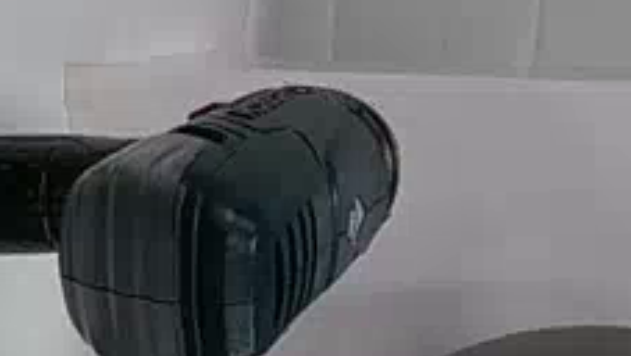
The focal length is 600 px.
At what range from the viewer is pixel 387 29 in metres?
0.876

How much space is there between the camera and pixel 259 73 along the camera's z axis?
1.090 ft

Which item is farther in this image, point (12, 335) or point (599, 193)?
point (599, 193)

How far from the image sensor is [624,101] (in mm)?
315

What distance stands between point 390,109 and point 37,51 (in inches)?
7.44

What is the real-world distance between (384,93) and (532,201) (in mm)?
99

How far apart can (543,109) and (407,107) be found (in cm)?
7.0

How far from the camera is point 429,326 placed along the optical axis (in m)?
0.347

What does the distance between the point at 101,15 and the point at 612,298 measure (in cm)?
35.4

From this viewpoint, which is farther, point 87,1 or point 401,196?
point 87,1

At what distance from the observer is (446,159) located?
1.078ft

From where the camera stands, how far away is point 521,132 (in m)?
0.322

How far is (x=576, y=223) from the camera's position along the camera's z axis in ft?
1.078

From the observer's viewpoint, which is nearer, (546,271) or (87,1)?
(546,271)

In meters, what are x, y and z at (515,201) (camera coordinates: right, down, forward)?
(0.108, 0.013, 0.329)

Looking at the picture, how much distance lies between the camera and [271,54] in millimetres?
888

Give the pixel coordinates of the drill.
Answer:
(226, 237)

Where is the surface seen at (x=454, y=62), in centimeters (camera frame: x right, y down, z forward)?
(19.7, -16.4, 87.9)
